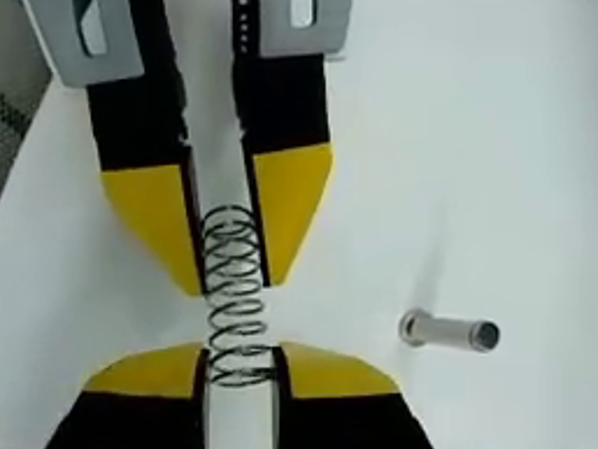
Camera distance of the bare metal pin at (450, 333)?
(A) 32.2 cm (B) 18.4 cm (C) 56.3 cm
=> B
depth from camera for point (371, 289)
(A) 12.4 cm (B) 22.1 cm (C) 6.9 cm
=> B
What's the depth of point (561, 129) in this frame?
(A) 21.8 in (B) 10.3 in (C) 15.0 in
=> B
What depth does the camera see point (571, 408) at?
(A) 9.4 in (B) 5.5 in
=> A
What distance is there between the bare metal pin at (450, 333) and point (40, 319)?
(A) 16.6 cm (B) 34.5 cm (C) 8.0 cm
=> A
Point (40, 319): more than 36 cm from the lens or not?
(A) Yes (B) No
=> B
